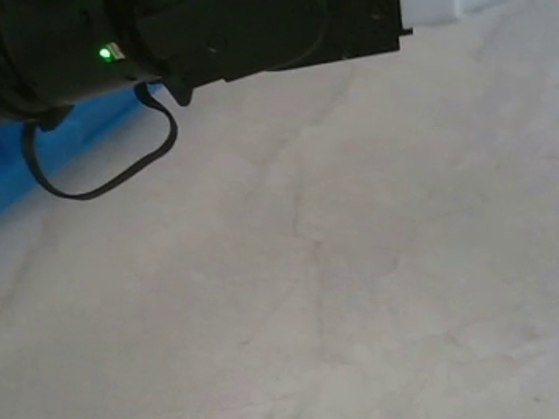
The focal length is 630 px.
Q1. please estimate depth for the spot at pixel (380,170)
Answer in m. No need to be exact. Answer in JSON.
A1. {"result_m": 0.50}

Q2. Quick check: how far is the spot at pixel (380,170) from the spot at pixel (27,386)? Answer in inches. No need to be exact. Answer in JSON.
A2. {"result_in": 12}

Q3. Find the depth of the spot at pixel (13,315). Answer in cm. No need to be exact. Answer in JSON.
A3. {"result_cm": 37}

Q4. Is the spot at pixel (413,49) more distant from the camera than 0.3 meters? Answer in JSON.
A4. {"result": true}

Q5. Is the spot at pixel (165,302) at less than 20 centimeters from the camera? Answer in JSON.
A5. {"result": false}

